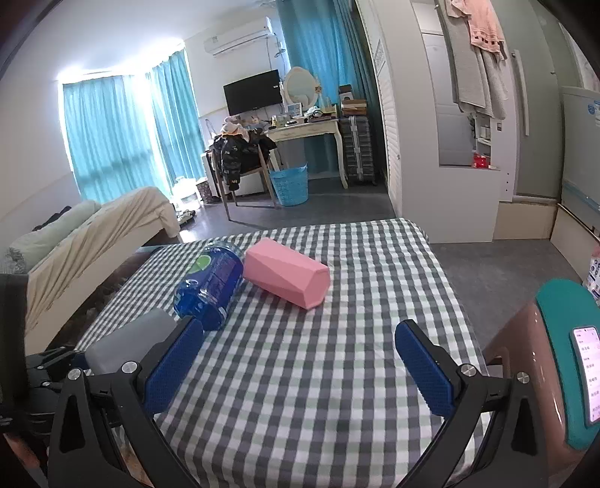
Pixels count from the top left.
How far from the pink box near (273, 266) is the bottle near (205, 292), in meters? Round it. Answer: 0.08
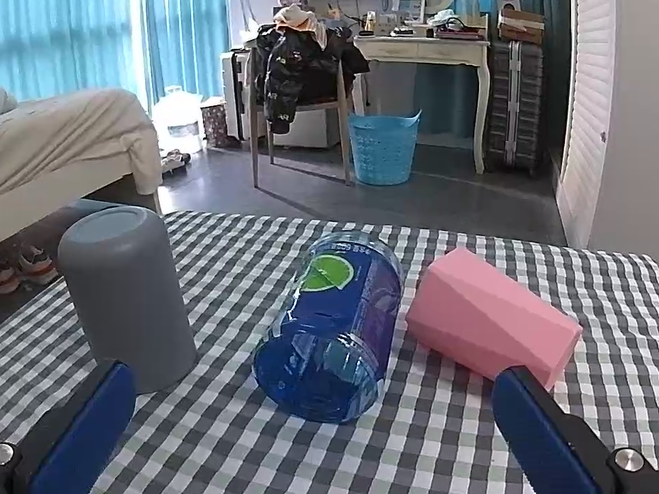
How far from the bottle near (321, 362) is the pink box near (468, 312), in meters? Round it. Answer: 0.09
